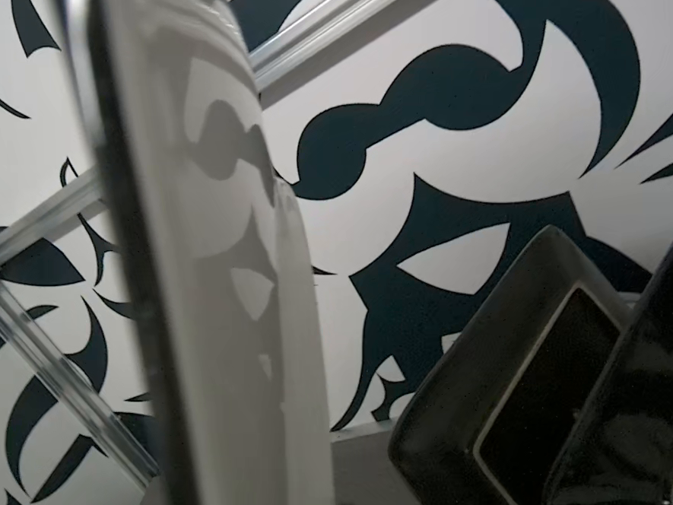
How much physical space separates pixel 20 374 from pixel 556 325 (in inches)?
28.15

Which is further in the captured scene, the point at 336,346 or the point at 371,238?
the point at 336,346

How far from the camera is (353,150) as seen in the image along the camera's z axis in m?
0.50

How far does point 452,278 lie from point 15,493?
626 millimetres

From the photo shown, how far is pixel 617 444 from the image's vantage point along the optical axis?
8.94 inches

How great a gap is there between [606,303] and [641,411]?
0.13 meters

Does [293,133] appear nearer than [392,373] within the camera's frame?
Yes

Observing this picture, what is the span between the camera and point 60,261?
0.65 metres

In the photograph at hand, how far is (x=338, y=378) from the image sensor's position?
0.65 metres

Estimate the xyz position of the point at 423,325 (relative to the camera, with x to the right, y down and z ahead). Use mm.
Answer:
(94, 76, 583)

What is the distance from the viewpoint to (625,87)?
42.5 cm

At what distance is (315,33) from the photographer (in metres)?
0.42

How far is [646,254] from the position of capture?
489 millimetres

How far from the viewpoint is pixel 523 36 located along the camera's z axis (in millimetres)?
420

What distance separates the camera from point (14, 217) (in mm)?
622

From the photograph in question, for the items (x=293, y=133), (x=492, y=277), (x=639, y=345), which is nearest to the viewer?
(x=639, y=345)

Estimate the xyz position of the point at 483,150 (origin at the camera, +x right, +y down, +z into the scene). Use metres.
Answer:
(0.130, -0.087, 0.474)

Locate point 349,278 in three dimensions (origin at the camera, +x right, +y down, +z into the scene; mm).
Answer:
(11, 27, 575)

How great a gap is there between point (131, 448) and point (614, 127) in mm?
773

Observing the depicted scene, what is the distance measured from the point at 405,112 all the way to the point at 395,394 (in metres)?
0.33

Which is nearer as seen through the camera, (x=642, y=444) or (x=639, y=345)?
(x=642, y=444)

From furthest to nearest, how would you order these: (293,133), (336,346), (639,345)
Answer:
(336,346) > (293,133) > (639,345)

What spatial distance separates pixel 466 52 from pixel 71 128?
16.37 inches
